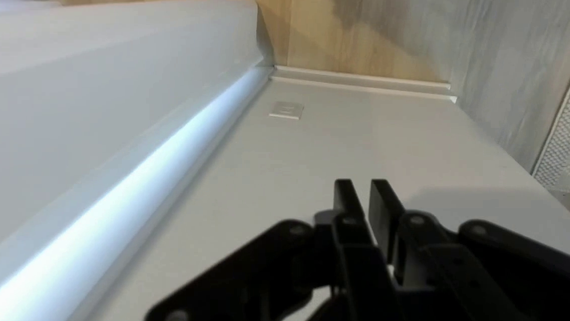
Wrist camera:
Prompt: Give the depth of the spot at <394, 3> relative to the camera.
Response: 114.1 cm

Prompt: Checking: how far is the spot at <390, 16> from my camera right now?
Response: 115.8 cm

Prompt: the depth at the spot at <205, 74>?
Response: 76.7 cm

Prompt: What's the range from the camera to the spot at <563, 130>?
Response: 125.5 cm

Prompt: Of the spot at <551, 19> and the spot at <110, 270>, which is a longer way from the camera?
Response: The spot at <551, 19>

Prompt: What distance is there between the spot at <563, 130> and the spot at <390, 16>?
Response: 72.9 cm

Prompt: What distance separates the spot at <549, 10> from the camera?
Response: 110.8 cm

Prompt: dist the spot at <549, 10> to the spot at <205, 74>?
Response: 106.1 cm

